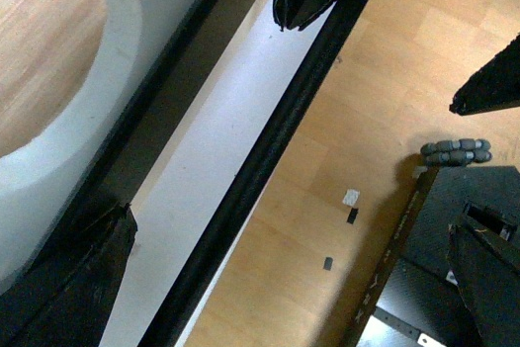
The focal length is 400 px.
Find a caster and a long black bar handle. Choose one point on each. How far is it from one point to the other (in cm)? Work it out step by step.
Caster: pixel (457, 151), depth ≈ 83.5 cm
Long black bar handle: pixel (259, 170), depth ≈ 10.2 cm
Difference in the image plane ≈ 44.2 cm
Depth difference = 83.5 - 10.2 = 73.3 cm
Total distance = sqrt(difference in the image plane^2 + depth difference^2) = sqrt(44.2^2 + 73.3^2) = 85.6 cm
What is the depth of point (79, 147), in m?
0.074
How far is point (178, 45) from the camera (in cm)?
7.9
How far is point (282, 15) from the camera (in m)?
0.109
